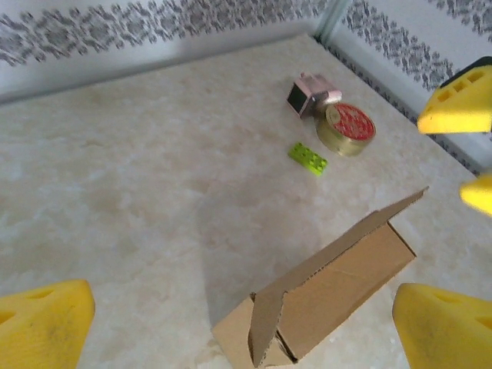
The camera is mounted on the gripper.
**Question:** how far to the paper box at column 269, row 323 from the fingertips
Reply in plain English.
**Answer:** It measures 9.0 centimeters.

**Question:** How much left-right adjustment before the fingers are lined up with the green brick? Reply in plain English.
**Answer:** 9.4 centimeters right, roughly.

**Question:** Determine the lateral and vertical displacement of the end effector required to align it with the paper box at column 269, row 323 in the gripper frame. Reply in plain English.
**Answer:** The gripper should go 1.5 centimeters right and 7.3 centimeters down.

